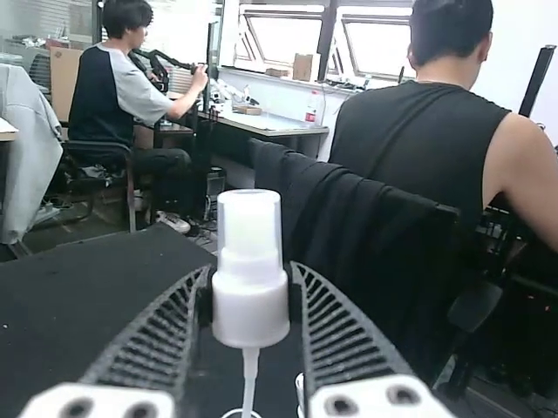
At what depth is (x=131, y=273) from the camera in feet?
1.855

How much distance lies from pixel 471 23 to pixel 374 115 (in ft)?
0.724

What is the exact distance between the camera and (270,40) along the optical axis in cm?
264.2

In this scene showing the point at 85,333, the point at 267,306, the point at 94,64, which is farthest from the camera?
the point at 94,64

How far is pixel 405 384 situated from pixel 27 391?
42.2 cm

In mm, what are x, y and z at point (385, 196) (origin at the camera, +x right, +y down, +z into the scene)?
(171, -13, 597)

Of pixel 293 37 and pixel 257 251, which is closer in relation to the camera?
pixel 257 251

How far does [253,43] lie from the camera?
2.738m

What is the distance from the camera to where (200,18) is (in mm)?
2810

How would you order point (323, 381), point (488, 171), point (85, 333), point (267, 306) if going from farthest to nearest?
point (488, 171)
point (85, 333)
point (267, 306)
point (323, 381)

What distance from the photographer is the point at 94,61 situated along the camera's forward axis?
1.622 metres

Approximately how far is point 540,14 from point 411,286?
1.413 m

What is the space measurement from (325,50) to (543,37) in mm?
1141

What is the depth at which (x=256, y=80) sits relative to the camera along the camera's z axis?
2622 millimetres

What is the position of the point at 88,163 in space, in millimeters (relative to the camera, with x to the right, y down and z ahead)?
(-809, -184, 1745)

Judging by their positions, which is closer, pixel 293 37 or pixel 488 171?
pixel 488 171

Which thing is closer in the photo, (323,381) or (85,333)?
(323,381)

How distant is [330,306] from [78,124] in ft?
6.001

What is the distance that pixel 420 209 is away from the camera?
598mm

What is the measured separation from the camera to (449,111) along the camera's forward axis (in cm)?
67.1

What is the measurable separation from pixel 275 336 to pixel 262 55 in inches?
109.82

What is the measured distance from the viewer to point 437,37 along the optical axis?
0.720 m

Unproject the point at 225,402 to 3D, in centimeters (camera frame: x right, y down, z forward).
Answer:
(-4.7, 19.7, 39.5)
